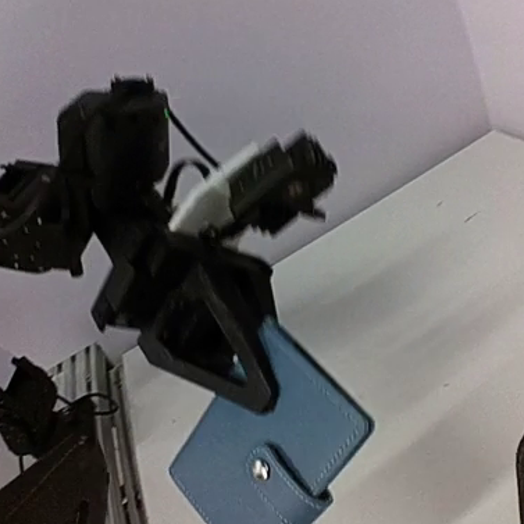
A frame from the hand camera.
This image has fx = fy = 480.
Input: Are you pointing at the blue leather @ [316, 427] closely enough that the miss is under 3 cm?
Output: No.
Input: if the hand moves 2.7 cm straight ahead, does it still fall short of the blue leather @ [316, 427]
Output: Yes.
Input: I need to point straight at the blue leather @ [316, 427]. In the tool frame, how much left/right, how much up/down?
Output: 0.6 cm to the right, 6.6 cm down.
